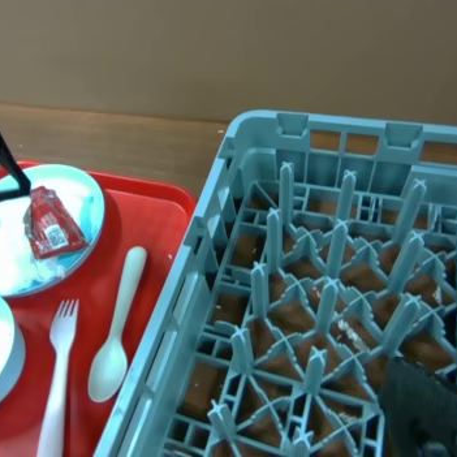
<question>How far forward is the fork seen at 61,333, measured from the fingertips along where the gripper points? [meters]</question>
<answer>about 0.246 m</answer>
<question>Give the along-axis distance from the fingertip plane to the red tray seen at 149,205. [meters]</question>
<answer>about 0.377 m</answer>
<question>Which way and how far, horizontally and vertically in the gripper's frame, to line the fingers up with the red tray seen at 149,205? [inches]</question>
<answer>left: 1.5 in, then down: 4.5 in</answer>
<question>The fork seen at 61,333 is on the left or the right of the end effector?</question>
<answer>left</answer>
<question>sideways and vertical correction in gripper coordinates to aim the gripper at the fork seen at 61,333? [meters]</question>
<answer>left: 0.114 m, then down: 0.191 m</answer>
